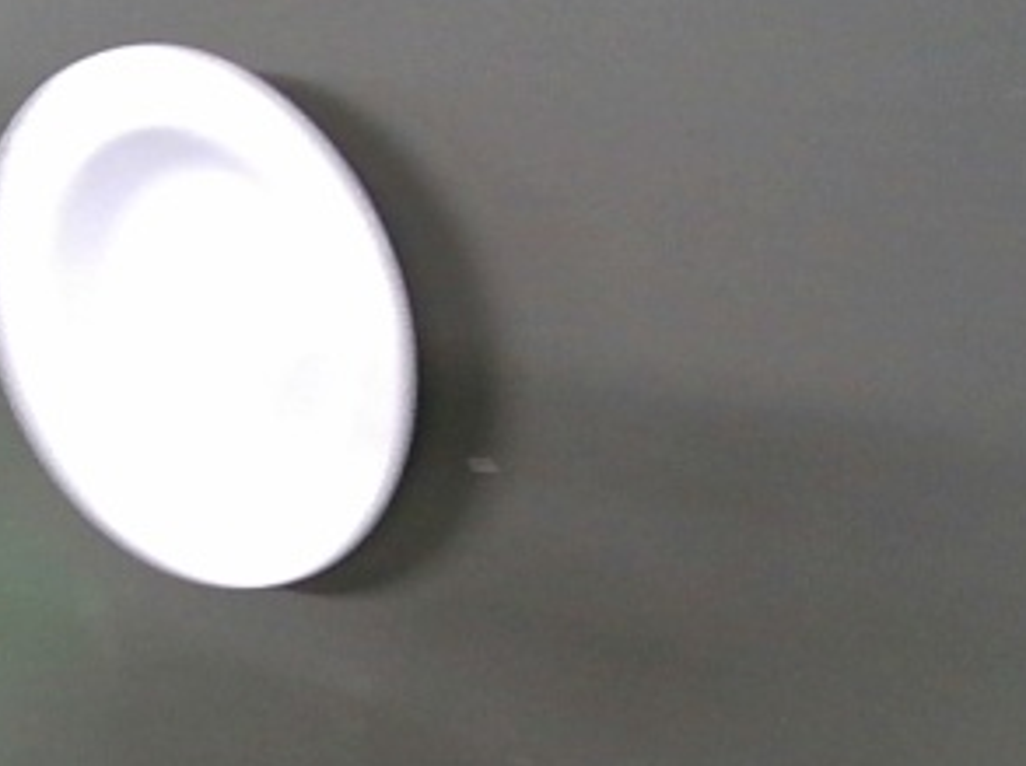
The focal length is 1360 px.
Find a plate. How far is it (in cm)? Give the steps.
Location: (201, 323)
Edge pixels: (109, 54), (285, 582)
Apparent size = sqrt((285 - 109)^2 + (582 - 54)^2) = 557 px
Real size: about 21.6 cm
Depth = focal length * real size / apparent size = 1360 * 21.6 / 557 = 52.7 cm
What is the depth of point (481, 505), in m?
0.533
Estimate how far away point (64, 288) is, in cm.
58.1
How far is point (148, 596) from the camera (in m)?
0.650
